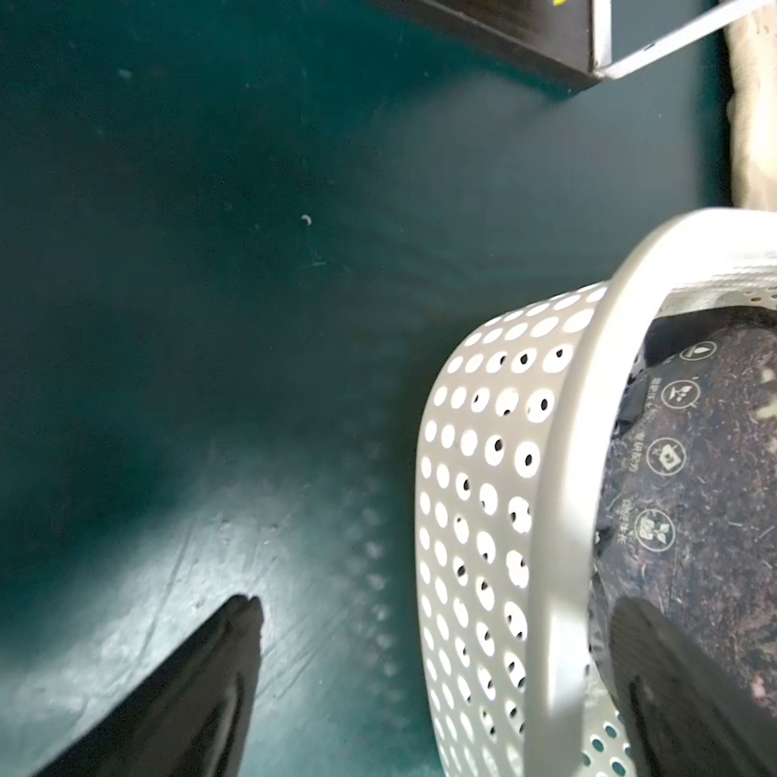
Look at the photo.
Pretend the robot grabs the beige glove seen at (765, 39) and brings it to the white perforated basket seen at (519, 414). Does the gripper carry it left or right in the frame?
Answer: Left
The white perforated basket seen at (519, 414) is the target. Does the beige glove seen at (765, 39) need to go farther from the camera or closer to it to reach it? Answer with one word.
Answer: Closer
relative to the white perforated basket seen at (519, 414), is the beige glove seen at (765, 39) down or up in the photo
Answer: Up
